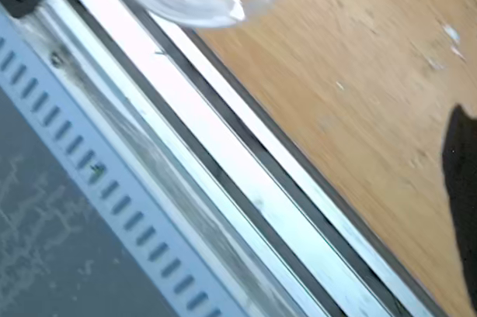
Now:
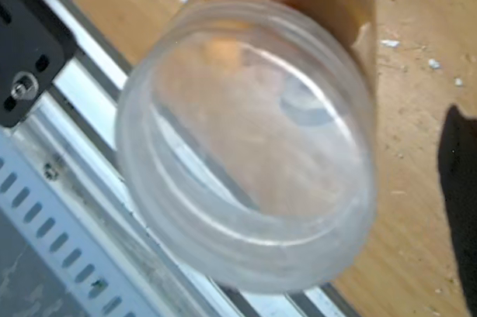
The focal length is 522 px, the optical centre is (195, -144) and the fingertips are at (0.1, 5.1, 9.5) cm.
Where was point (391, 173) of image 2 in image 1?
[367, 50]
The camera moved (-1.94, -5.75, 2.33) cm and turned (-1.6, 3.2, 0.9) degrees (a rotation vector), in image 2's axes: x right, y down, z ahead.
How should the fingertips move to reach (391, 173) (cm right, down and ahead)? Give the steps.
Match in image 1: (367, 50)
Lens distortion: small
With the camera's turn undone = (367, 50) rotated by (1.6, -3.2, -0.9) degrees = (337, 28)
Disparity in y = 28 - 173 = -145 px
Pixels from centre = 28 - (-144) = 172 px
Depth = (focal length × move down - pixels from centre × move ahead) / disparity = (522 × (-5.75) - 172 × 2.33) / (-145) = (-3001.5 - 400.76) / (-145) = -3402.26 / (-145) = 23.5 cm
Right of the camera ≈ 8.8 cm
Down from the camera ≈ 13.4 cm
From the fingertips = (right, down, depth) - fingertips = (8.8, 13.4, 23.5) - (0.1, 5.1, 9.5) = (8.7, 8.3, 14.0) cm
Would closing now pinch that exact spot? no
